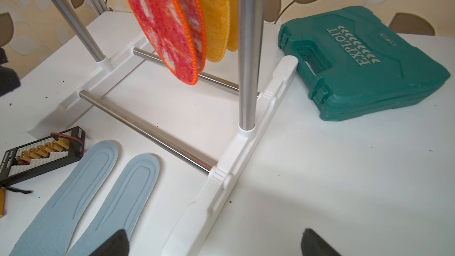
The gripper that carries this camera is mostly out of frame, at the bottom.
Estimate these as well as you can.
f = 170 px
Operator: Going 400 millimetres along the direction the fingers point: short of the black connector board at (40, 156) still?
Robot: no
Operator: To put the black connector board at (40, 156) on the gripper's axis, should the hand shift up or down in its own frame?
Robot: down
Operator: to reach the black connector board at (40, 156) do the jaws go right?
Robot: no
